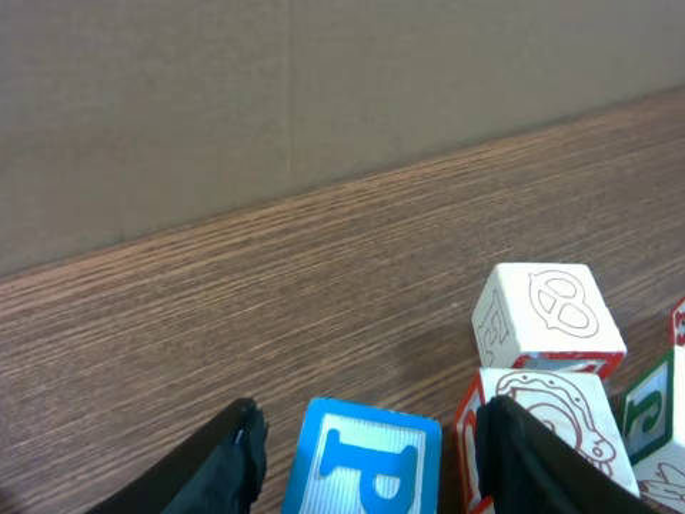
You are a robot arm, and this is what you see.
> How far into the scene is the spot at [233, 427], counting from the camera in metres?
Approximately 0.080 m.
> Say how far the spot at [233, 427] is from the spot at [645, 494]. Measure in metres.
Approximately 0.115 m.
> The spot at [157, 142] — depth in metres?
Approximately 0.168 m.
> Can you tell me whether the spot at [645, 494] or the spot at [263, 304] is closer to the camera?
The spot at [645, 494].
> Compute the norm of the vector from the spot at [263, 304] to the spot at [47, 404]. Measure in metres.
Approximately 0.069 m.
> Please determine how far apart the spot at [451, 94] and the spot at [678, 54] are. Measure in metres.
Approximately 0.198 m.
